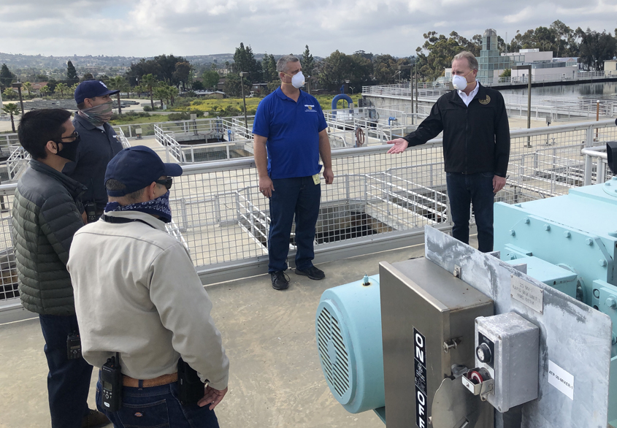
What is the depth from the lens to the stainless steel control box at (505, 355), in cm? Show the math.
Opposite edges: (507, 312), (507, 411)
Physical span across the view ≈ 25.1 cm
Span in pixels = 411 - 312 = 99 px
Focal length ≈ 500 px
Depth = focal length · physical span / span in pixels = 500 · 25.1 / 99 = 126.8 cm
